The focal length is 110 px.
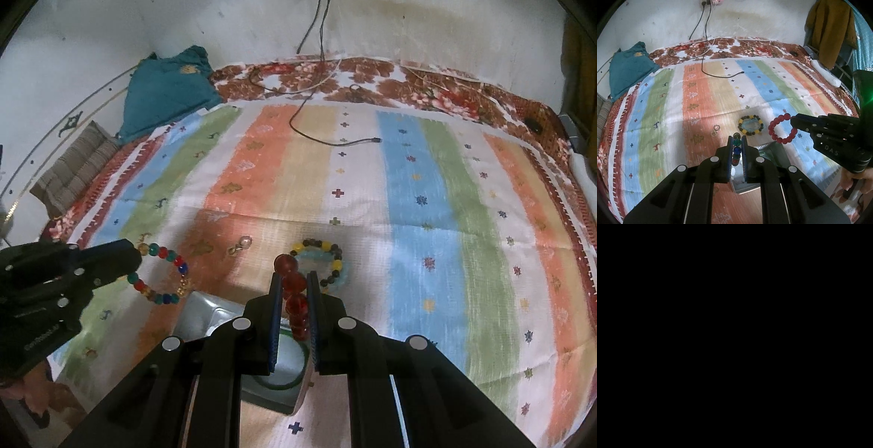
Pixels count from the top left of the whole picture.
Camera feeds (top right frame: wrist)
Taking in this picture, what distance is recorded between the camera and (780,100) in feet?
1.380

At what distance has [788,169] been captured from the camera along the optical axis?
6.3 cm

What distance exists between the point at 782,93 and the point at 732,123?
0.292 m

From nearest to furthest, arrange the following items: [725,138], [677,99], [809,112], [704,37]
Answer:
[725,138]
[677,99]
[809,112]
[704,37]

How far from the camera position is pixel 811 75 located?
694mm

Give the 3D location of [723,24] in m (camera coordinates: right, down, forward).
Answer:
(-0.120, -0.772, 0.668)

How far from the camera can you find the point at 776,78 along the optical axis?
538mm

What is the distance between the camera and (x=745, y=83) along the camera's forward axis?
469mm

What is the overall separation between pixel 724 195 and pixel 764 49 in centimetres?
99.3

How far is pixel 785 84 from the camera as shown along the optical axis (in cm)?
51.1

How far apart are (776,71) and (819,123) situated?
1.851 ft

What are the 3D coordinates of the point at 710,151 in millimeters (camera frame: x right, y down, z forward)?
(-72, 102, 266)

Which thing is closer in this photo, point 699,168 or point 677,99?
point 699,168

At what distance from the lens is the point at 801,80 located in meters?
0.589

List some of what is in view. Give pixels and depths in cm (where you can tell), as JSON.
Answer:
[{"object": "multicolored bead bracelet", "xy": [736, 150]}, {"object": "yellow-and-black bead bracelet", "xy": [750, 125]}, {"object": "teal cloth", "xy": [630, 67]}, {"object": "white roll", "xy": [826, 76]}, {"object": "silver jewelry box", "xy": [776, 151], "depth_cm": 25.2}, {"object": "small metal clasp", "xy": [715, 130], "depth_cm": 31.3}]

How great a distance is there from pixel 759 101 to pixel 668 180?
39.2 centimetres

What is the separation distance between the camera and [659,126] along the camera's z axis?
28.6 centimetres

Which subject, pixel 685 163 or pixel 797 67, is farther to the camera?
pixel 797 67
